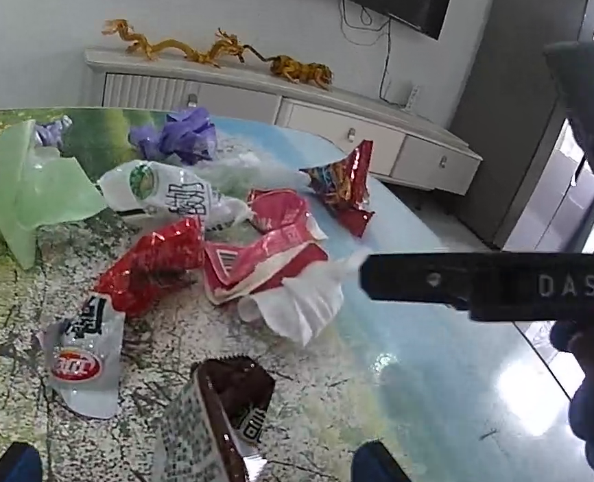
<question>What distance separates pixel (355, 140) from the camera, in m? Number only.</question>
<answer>1.65</answer>
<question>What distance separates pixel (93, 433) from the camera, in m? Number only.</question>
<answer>0.13</answer>
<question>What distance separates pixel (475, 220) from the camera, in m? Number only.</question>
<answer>2.12</answer>
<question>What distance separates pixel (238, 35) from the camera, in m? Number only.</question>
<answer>1.48</answer>
